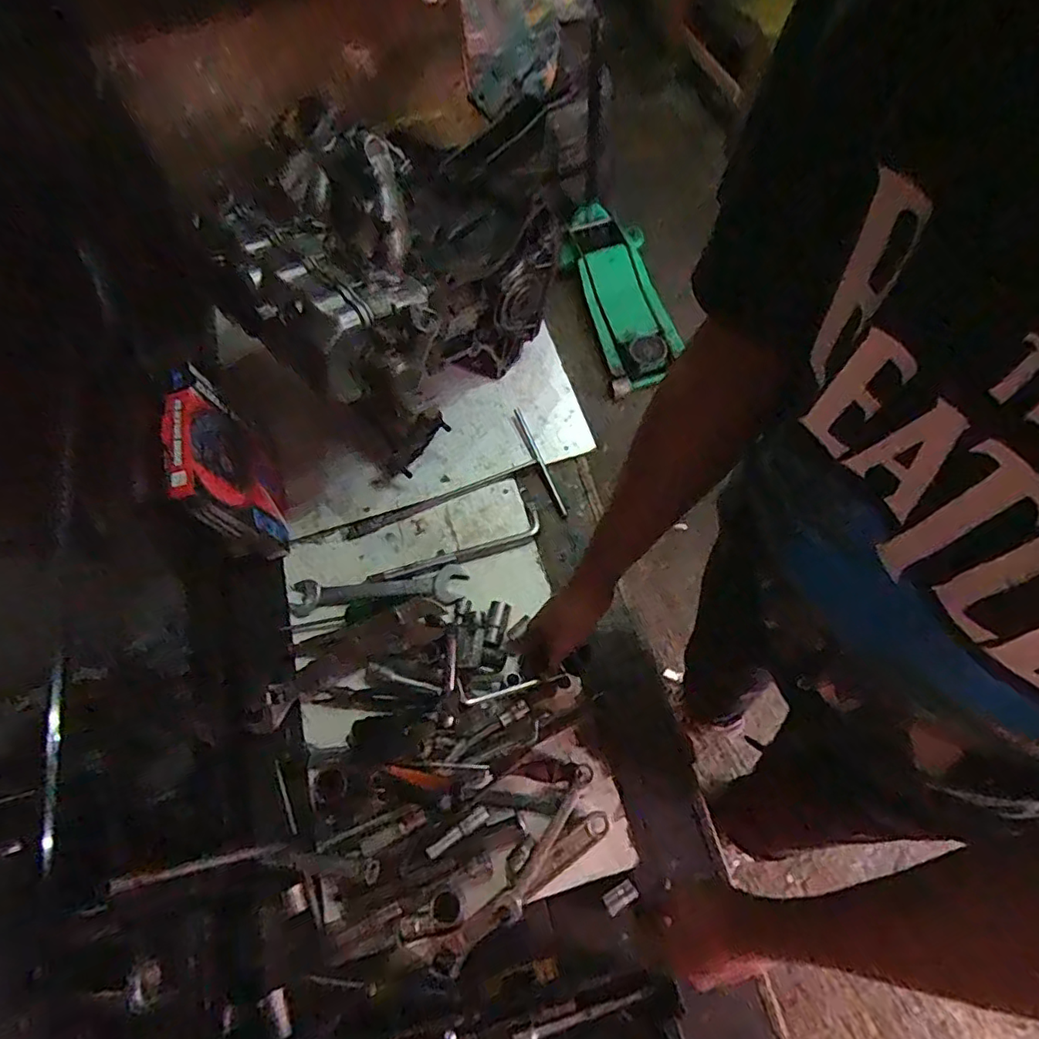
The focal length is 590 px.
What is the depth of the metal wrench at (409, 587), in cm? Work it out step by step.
Edges: (295, 594), (470, 579)
Physical size parallel to the image plane ≈ 24.9 cm
Size in the image = √((470 − 295)² + (594 − 579)²) = 176 px
Depth = focal length × physical size / size in the image = 590 × 24.9 / 176 = 83.5 cm
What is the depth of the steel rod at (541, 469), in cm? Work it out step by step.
Edges: (514, 410), (566, 519)
Physical size parallel to the image plane ≈ 18.6 cm
Size in the image = √((566 − 514)² + (519 − 410)²) = 121 px
Depth = focal length × physical size / size in the image = 590 × 18.6 / 121 = 90.7 cm
